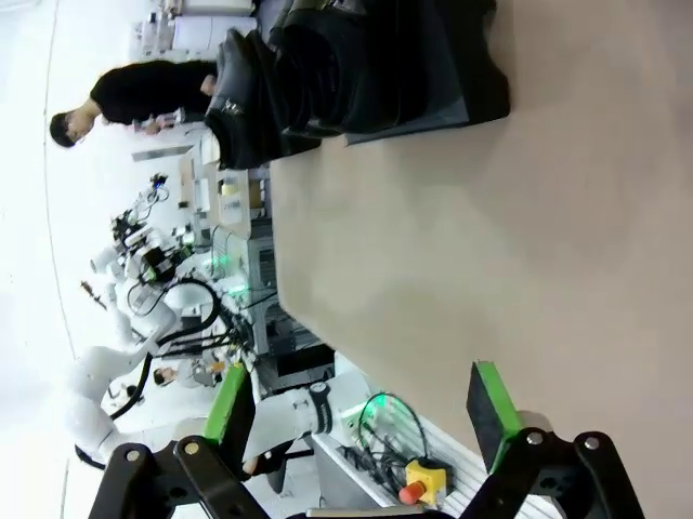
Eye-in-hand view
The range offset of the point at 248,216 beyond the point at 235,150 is 1.099 m.
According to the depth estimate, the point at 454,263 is 0.433 m from the camera.
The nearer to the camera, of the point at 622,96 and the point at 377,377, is the point at 622,96.
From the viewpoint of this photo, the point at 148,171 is 4.242 m away.
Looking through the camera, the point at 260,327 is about 1.891 m away.
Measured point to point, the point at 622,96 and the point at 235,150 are 0.612 m apart.
